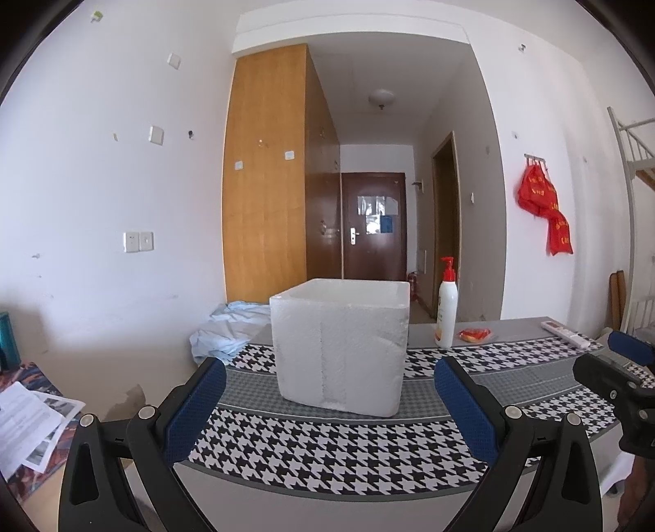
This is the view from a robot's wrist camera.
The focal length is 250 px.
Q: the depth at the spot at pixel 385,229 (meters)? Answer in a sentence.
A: In camera coordinates, the spot at pixel 385,229 has a depth of 3.856 meters.
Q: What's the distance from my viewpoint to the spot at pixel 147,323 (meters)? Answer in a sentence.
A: In camera coordinates, the spot at pixel 147,323 has a depth of 0.918 meters.
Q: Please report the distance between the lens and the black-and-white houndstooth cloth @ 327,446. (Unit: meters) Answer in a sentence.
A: From where the picture was taken, the black-and-white houndstooth cloth @ 327,446 is about 0.257 meters away.
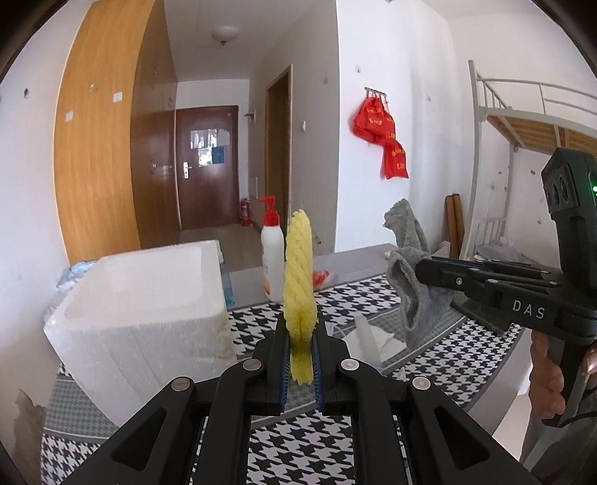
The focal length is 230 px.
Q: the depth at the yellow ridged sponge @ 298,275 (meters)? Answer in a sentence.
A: In camera coordinates, the yellow ridged sponge @ 298,275 has a depth of 0.105 meters.
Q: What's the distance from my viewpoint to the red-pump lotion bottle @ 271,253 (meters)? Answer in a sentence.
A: In camera coordinates, the red-pump lotion bottle @ 271,253 has a depth of 0.406 meters.
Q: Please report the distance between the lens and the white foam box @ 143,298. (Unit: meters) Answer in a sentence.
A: From where the picture was taken, the white foam box @ 143,298 is about 0.265 meters away.
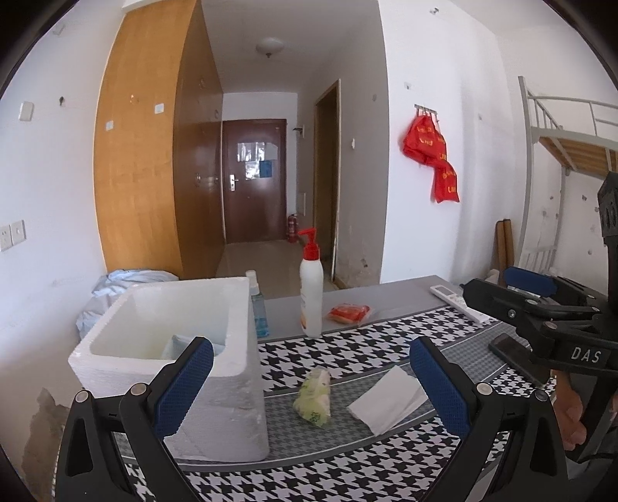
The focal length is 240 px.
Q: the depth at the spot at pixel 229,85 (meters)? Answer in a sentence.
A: In camera coordinates, the spot at pixel 229,85 has a depth of 2.586 meters.
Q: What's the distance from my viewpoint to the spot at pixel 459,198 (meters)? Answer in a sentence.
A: In camera coordinates, the spot at pixel 459,198 has a depth of 1.509 meters.
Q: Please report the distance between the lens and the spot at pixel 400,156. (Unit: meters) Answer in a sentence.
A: From where the picture was taken, the spot at pixel 400,156 is about 1.281 meters away.
